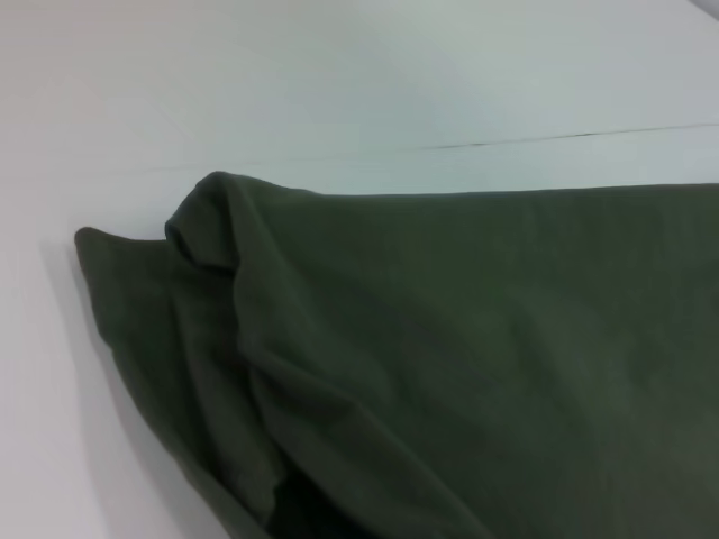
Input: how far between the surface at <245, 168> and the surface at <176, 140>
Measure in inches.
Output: Somewhere around 1.6 inches.
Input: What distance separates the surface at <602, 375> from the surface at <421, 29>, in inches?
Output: roughly 14.4 inches
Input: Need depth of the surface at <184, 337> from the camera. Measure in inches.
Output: I'd estimate 10.9 inches.
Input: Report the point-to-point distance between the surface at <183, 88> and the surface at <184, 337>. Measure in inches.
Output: About 7.9 inches, straight-line.
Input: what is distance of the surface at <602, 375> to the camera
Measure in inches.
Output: The surface at <602, 375> sits about 13.2 inches away.
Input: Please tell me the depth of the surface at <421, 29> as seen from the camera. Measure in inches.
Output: Its depth is about 23.0 inches.
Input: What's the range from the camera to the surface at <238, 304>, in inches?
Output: That's 11.4 inches.
